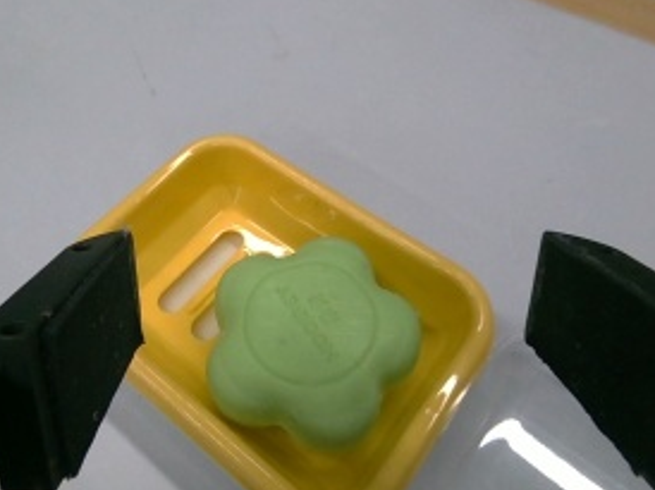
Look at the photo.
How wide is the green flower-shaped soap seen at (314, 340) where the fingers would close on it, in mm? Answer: I'd say 60 millimetres.
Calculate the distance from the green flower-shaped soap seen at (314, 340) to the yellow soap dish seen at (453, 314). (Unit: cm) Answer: ~5.3 centimetres
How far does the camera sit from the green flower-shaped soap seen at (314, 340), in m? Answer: Its depth is about 0.147 metres.
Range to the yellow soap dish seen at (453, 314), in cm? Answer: Estimated at 17.1 centimetres.
